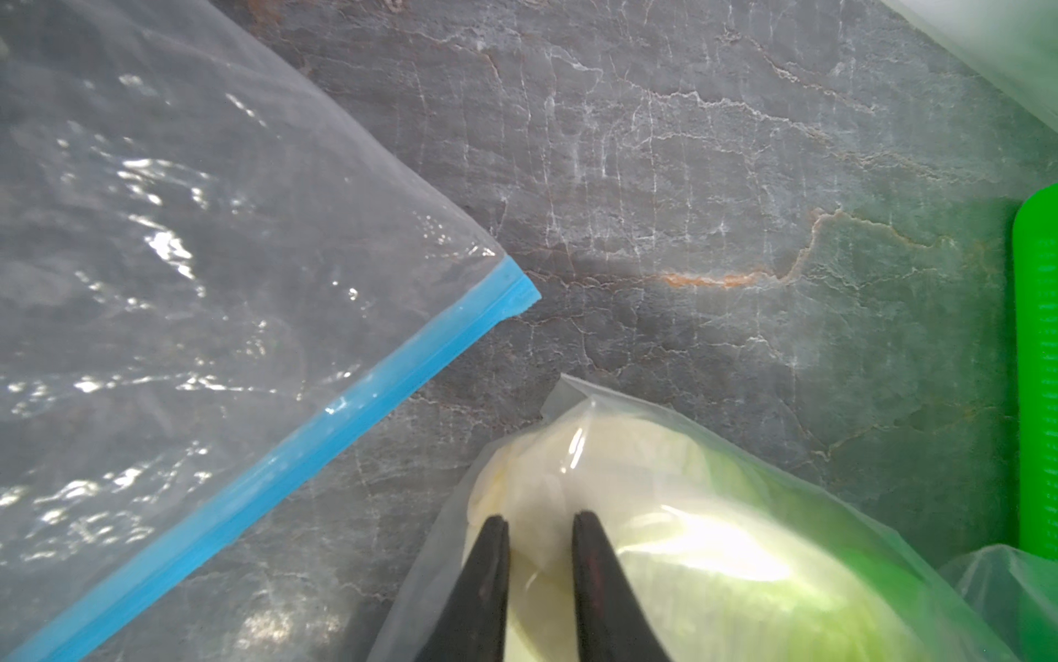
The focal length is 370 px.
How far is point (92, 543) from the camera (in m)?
0.119
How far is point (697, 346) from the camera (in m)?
0.182
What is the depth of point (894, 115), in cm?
22.3
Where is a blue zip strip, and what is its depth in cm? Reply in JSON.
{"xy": [501, 297], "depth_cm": 10.7}
